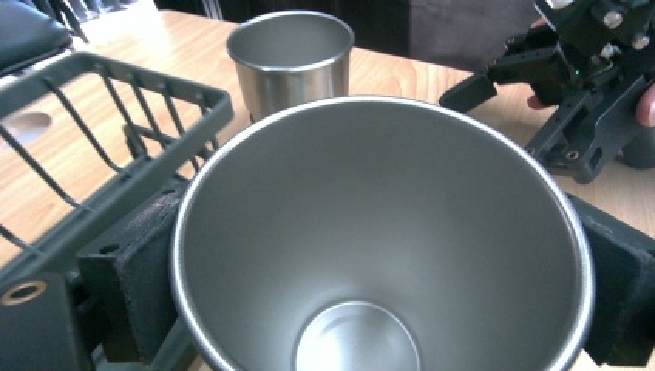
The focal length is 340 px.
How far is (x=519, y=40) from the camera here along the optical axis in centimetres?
24.0

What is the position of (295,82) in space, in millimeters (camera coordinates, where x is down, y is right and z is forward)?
(-58, -18, 188)

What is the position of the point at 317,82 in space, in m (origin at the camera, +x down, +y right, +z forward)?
(-0.059, -0.006, 0.192)

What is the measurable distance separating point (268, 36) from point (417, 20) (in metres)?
1.017

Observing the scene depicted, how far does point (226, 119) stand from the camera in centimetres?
12.8

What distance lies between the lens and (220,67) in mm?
348

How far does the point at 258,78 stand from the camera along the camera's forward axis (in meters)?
0.190

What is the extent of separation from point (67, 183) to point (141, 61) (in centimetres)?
17.7

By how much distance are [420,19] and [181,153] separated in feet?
3.806

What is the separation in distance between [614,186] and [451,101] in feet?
0.409

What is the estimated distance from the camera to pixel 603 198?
22.1cm

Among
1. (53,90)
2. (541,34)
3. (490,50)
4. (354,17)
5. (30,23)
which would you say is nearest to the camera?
(53,90)

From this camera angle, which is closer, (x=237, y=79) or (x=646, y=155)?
(x=646, y=155)

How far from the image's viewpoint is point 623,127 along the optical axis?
0.573 feet

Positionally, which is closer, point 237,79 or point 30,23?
point 237,79

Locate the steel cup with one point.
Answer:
[382, 238]

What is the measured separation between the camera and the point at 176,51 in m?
0.372

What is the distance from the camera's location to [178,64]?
35.4cm
